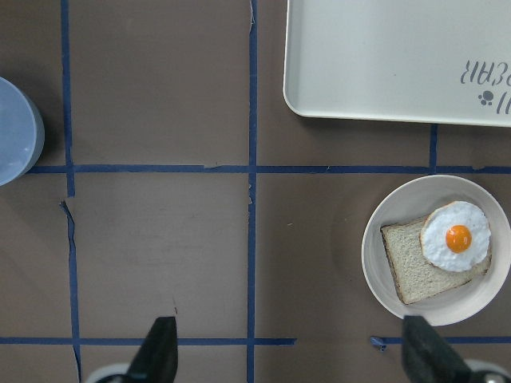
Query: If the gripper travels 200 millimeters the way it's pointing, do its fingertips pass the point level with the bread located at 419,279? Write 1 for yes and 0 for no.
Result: 0
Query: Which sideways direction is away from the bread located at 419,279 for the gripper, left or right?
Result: Left.
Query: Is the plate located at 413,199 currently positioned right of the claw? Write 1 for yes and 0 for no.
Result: 1
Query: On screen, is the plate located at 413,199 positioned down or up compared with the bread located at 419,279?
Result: Up.
